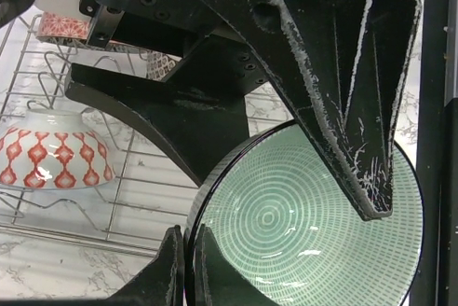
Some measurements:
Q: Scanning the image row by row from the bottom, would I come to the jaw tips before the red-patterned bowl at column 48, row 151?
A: Yep.
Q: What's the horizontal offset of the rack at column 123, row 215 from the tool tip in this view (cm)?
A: Left: 7.9 cm.
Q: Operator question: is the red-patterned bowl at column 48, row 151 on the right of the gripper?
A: Nope.
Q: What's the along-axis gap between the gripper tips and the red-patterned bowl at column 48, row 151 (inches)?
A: 5.3 in.
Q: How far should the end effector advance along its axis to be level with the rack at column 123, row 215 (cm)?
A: 15.5 cm.
